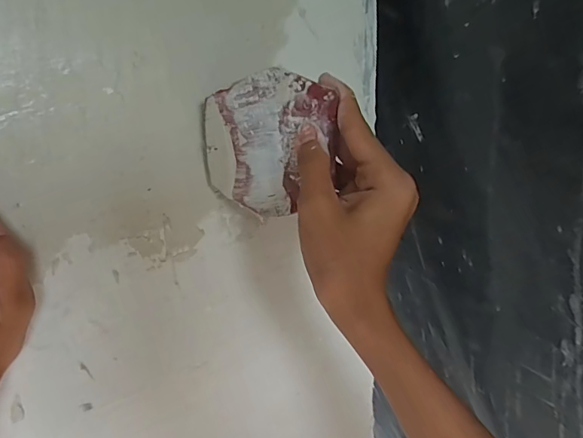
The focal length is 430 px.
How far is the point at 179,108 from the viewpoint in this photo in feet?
0.971

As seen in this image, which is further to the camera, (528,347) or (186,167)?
(528,347)

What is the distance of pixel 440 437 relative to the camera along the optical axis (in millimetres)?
265

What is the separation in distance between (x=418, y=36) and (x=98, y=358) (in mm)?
373

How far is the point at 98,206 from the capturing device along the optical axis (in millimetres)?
283

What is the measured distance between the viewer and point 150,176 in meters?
0.297

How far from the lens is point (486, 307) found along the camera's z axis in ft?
1.378

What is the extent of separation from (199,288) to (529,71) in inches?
11.22

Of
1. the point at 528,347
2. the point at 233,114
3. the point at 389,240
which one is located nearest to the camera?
the point at 389,240

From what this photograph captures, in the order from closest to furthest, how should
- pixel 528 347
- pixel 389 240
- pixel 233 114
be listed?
1. pixel 389 240
2. pixel 233 114
3. pixel 528 347

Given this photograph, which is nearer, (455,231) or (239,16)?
(239,16)

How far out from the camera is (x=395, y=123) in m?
0.440

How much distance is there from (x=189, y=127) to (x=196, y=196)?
2.08 inches

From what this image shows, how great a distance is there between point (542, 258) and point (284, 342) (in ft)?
0.715

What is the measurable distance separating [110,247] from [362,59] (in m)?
0.263

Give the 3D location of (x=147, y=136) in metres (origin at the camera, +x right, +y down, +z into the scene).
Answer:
(-0.103, -0.058, 0.289)

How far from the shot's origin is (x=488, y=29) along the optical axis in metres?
0.320

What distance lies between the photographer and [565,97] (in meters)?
0.292

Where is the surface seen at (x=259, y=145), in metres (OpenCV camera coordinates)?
(-0.024, -0.052, 0.291)

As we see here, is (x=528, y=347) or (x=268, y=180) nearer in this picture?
(x=268, y=180)

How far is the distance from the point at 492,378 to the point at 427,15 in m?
0.349

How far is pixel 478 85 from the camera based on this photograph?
342 mm

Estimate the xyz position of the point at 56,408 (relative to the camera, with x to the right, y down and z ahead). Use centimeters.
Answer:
(-17.1, 13.7, 29.7)
